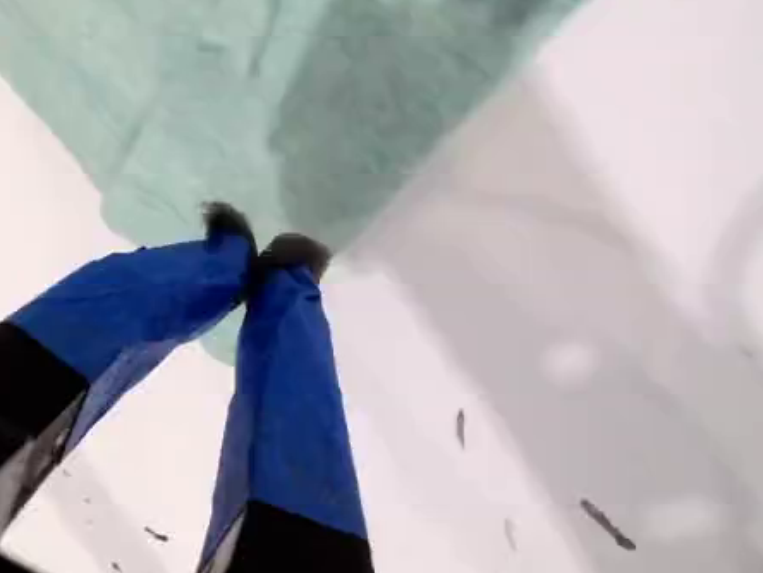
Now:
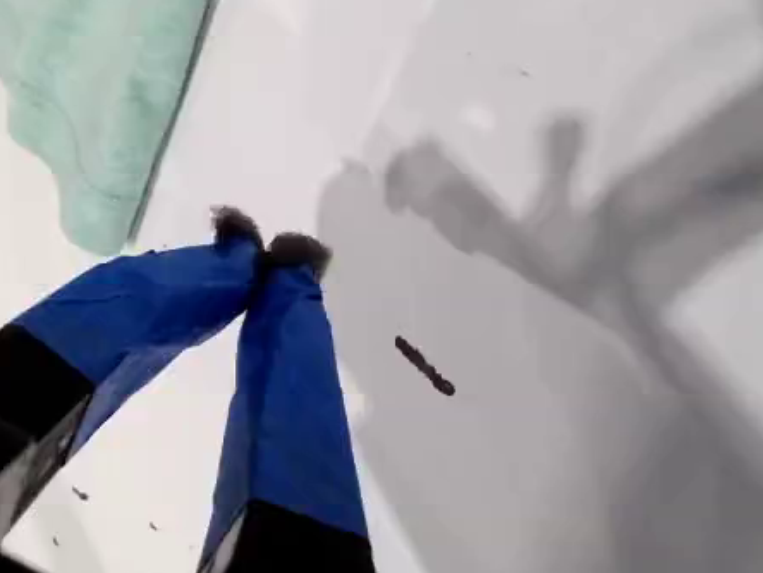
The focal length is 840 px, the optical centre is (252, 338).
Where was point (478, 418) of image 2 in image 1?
[647, 516]
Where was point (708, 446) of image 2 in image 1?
out of view
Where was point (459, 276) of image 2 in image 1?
[645, 413]
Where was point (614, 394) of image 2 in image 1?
out of view
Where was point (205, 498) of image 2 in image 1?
hidden
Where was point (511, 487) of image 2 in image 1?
[669, 565]
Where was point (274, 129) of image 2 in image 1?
[460, 263]
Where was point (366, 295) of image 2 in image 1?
[547, 410]
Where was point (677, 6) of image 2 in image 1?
out of view
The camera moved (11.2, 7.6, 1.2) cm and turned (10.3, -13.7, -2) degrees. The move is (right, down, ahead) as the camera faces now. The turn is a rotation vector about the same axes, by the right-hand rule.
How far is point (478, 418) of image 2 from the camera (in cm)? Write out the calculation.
Match in image 1: (647, 516)
Lens distortion: small
Without the rotation = (647, 516) rotated by (-10.3, 13.7, 2) degrees = (957, 750)
Parallax in x = 957 − 478 = 479 px
Pixels from centre = 957 − 252 = 705 px
Depth = (focal length × move right − pixels from centre × move ahead) / parallax = (840 × 11.2 − 705 × 1.2) / 479 = (9408 − 846) / 479 = 8562 / 479 = 17.9 cm
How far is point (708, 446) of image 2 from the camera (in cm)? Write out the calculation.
Match in image 1: out of view, so can't triangulate
Depth by eye ≈ 14.7 cm
